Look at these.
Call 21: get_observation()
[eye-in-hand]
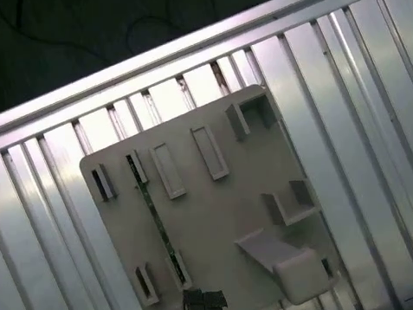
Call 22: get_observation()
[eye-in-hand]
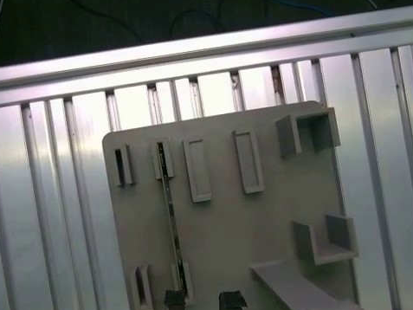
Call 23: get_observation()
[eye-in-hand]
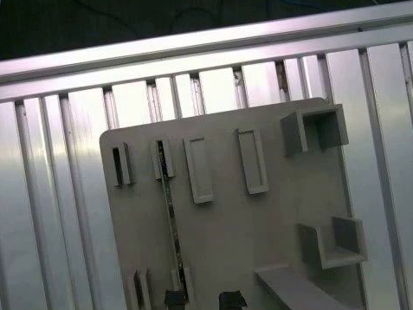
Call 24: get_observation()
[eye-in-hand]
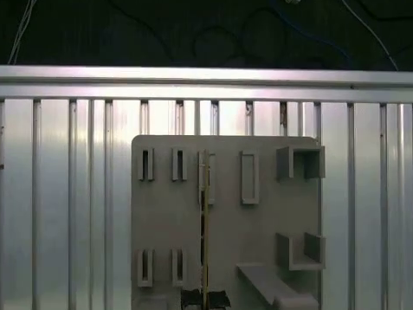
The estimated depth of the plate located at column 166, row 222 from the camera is 370mm.
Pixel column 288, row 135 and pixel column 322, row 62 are 1014mm apart.
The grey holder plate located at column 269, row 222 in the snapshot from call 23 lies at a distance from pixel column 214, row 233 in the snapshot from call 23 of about 50mm.
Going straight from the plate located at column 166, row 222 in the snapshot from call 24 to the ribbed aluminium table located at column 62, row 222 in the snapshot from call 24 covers 115mm.
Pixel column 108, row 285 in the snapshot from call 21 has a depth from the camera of 344mm.
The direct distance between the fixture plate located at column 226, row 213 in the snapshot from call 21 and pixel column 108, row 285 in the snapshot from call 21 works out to 145mm.
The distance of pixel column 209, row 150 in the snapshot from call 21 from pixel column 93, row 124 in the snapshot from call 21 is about 123mm.
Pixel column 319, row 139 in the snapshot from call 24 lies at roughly 407mm from the camera.
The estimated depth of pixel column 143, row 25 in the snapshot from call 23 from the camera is 1154mm.
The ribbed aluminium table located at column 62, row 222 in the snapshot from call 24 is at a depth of 364mm.
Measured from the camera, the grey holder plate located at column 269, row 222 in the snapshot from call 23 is 304mm away.
